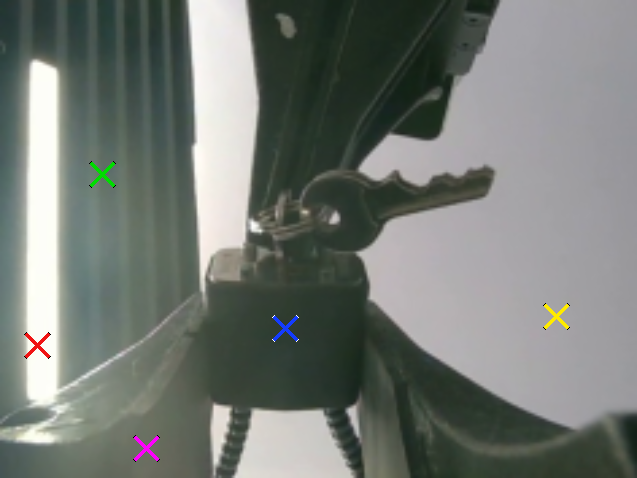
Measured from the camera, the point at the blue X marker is 12 cm away.
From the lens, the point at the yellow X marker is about 67 cm away.
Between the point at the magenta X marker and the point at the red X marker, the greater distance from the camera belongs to the point at the red X marker.
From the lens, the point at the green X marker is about 236 cm away.
